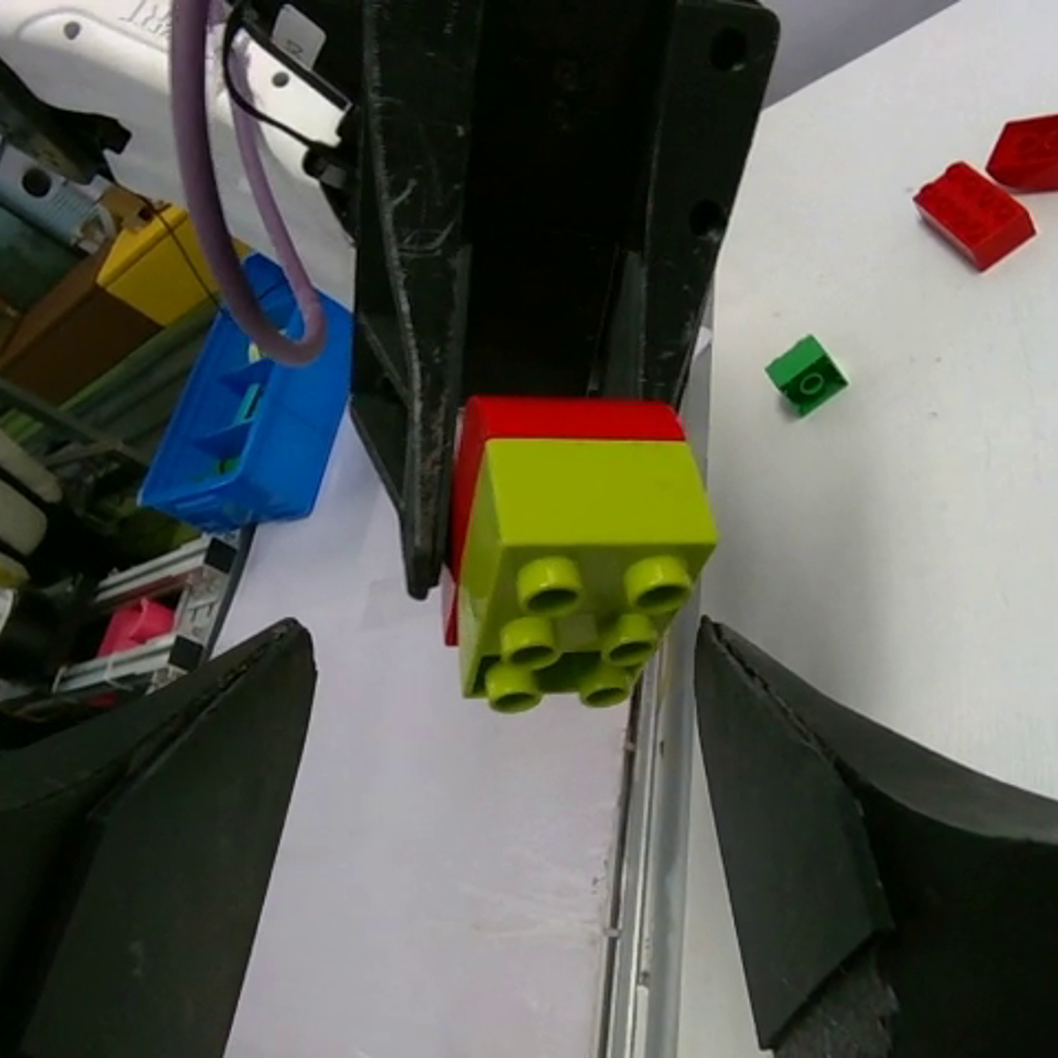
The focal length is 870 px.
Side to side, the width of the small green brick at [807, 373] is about 3.1cm.
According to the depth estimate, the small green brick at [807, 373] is 47.9cm from the camera.
